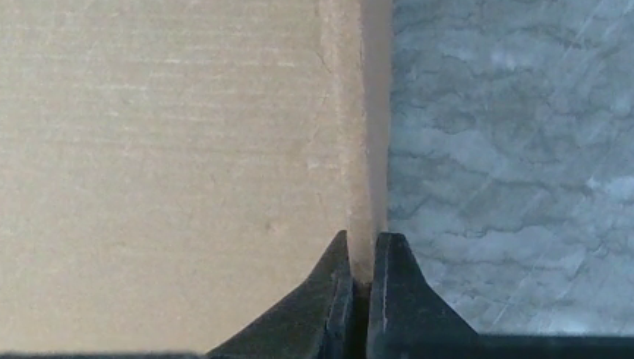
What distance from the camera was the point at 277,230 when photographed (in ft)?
0.616

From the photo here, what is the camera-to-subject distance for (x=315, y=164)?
17.9 cm

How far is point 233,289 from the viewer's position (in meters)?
0.197

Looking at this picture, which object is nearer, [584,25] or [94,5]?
[584,25]

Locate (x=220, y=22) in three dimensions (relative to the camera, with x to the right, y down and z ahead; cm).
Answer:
(-2.6, -4.3, 17.9)

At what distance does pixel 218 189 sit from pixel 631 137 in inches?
4.63

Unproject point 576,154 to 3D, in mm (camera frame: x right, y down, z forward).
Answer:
(72, -7, 169)

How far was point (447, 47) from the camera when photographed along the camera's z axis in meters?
0.175

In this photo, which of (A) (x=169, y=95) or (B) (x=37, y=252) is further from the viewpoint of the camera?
(B) (x=37, y=252)

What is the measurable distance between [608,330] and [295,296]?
0.116m

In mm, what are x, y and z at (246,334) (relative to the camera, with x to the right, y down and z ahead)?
(-9, 21, 87)

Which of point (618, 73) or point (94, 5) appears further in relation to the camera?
point (94, 5)

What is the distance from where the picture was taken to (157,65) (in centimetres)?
18.7

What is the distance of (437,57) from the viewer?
0.176m

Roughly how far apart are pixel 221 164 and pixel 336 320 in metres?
0.105

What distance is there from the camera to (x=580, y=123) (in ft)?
0.549

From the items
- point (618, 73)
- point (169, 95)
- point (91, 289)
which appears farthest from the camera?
point (91, 289)

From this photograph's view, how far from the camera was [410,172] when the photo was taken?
0.183 meters

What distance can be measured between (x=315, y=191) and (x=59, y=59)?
0.279 feet

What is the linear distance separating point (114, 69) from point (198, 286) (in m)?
0.068

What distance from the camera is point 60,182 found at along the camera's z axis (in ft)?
0.671

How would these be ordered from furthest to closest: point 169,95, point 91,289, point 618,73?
point 91,289 → point 169,95 → point 618,73
